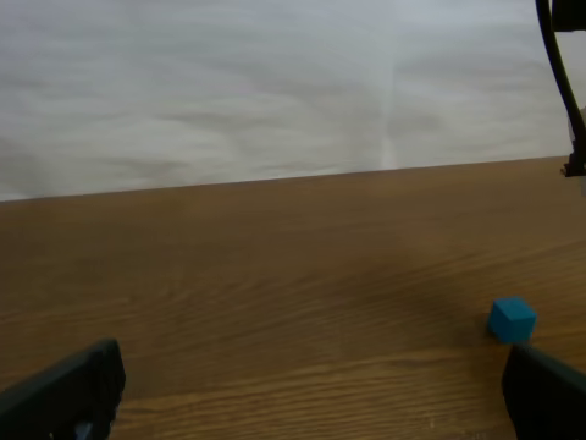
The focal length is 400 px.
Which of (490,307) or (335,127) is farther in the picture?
(335,127)

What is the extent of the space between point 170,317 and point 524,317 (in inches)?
12.23

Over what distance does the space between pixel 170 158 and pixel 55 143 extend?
0.513 ft

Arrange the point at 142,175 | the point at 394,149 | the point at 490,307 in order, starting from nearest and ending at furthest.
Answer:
the point at 490,307
the point at 142,175
the point at 394,149

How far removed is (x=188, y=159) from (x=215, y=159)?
4.1 centimetres

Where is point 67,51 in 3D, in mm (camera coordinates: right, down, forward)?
(-291, -217, 520)

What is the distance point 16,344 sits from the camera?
1.145 feet

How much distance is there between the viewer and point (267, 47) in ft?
1.823

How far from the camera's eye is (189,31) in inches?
20.90

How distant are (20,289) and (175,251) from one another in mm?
157

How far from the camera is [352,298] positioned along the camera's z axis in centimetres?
38.6

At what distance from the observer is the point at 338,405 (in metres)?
0.285

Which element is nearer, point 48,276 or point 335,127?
point 48,276

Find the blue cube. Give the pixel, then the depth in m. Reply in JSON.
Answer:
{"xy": [513, 319], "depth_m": 0.318}

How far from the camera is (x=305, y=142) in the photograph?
2.084ft

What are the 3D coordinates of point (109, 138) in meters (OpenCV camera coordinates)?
(-0.266, -0.118, 0.584)

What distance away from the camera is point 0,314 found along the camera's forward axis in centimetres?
38.3

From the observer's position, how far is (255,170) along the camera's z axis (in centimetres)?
64.6
